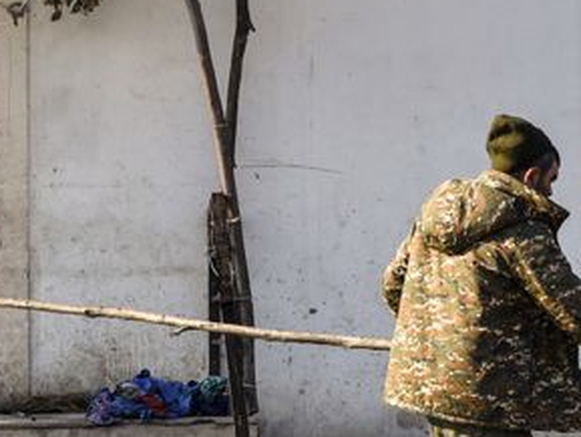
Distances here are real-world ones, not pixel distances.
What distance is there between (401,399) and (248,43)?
3476mm

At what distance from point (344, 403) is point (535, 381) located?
3.21 meters

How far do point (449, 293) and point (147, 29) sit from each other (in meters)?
3.59

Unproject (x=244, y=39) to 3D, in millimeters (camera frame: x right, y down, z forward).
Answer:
(-234, -910, 9339)

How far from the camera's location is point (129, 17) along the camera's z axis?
9621 millimetres

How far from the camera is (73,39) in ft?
31.5

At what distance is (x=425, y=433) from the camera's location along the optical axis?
9.62 meters

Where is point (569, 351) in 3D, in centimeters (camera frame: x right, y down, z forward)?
(102, 48, 660)

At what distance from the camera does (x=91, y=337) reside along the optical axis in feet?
31.4

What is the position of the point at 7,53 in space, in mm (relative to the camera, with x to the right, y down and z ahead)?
(-1470, -855, 9582)

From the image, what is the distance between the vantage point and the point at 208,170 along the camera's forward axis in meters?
9.63

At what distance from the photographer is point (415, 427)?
9.62 m

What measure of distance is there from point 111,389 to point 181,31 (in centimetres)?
191

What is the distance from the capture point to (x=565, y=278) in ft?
20.7

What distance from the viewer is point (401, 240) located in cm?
962

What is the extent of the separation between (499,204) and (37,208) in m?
3.76

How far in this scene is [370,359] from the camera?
962 cm
